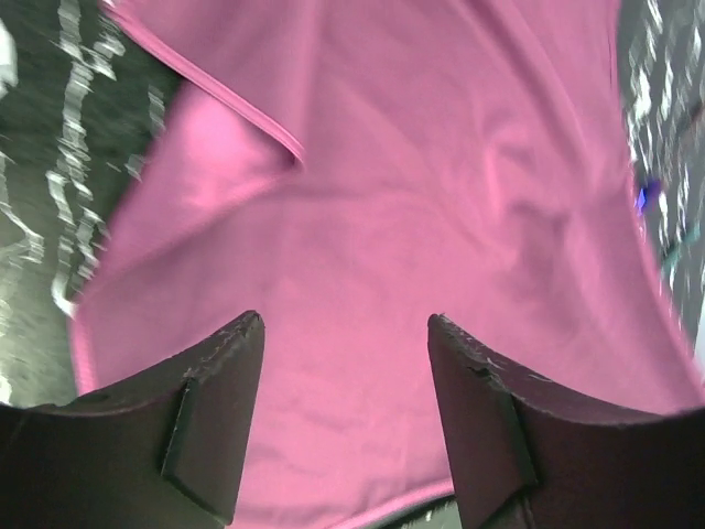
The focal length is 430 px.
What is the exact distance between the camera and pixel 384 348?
321mm

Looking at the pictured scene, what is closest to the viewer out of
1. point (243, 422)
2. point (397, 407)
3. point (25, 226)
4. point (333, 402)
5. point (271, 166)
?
point (243, 422)

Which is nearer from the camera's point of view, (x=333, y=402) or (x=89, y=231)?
(x=89, y=231)

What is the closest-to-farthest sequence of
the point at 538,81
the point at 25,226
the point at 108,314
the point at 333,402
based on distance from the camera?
the point at 25,226 < the point at 108,314 < the point at 333,402 < the point at 538,81

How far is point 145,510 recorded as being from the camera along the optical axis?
69 mm

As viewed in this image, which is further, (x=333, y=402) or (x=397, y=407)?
(x=397, y=407)

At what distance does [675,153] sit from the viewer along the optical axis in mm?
520

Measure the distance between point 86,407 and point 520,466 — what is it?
71 mm

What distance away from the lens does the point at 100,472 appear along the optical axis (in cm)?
5.5

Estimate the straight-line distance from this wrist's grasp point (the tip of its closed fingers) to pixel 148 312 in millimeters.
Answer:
134

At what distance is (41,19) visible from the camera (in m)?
0.186

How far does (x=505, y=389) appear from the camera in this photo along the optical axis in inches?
3.27

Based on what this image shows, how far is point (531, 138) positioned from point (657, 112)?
0.226 m

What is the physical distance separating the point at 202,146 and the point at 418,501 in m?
0.332

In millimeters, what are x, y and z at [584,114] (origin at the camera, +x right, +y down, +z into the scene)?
(220, -148, 407)

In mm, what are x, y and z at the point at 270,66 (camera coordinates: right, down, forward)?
(-47, -114, 242)

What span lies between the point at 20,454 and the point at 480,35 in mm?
365

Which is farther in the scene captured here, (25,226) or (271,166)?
(271,166)

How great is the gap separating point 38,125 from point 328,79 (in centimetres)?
15.4

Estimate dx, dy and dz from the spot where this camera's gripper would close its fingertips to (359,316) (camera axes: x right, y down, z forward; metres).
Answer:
(0.006, 0.015, 0.154)

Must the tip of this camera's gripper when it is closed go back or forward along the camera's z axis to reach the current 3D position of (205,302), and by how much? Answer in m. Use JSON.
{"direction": "forward", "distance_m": 0.094}

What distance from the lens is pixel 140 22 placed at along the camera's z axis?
205 mm

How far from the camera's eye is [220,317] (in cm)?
25.0

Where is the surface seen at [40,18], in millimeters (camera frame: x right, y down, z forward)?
(-137, -109, 185)

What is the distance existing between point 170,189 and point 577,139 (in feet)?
1.216

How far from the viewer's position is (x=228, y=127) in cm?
23.5

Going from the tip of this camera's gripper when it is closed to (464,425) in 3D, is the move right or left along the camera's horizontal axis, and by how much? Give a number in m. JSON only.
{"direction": "right", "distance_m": 0.029}
